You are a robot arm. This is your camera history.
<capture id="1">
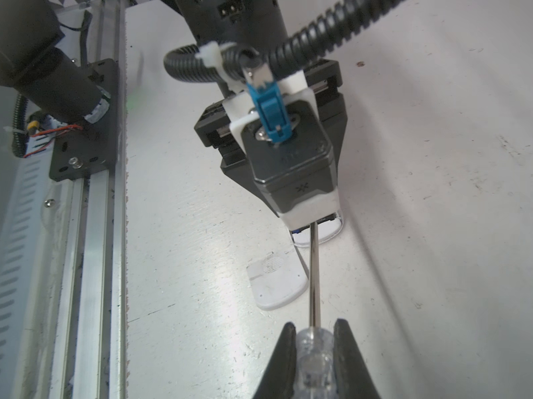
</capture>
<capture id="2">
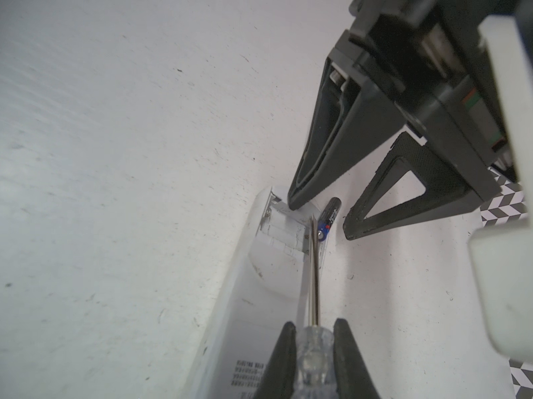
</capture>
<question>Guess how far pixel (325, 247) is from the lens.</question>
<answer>16.9 cm</answer>
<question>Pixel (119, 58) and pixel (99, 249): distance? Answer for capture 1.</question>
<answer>31.5 cm</answer>
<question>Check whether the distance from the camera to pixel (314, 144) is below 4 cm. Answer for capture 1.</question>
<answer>nope</answer>
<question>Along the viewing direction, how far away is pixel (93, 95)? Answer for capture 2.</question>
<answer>13.1 cm</answer>
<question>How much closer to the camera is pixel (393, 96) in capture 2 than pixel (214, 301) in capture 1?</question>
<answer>12.5 cm</answer>
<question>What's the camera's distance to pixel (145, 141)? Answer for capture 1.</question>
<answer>32.1 cm</answer>
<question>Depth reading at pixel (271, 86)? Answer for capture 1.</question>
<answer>7.3 cm</answer>
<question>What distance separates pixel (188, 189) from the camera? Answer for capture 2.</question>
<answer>13.8 cm</answer>
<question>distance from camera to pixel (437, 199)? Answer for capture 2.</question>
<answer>10.9 cm</answer>
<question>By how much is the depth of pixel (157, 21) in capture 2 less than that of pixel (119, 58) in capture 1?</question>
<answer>25.7 cm</answer>
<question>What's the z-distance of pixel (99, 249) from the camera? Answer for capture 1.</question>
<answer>26.2 cm</answer>
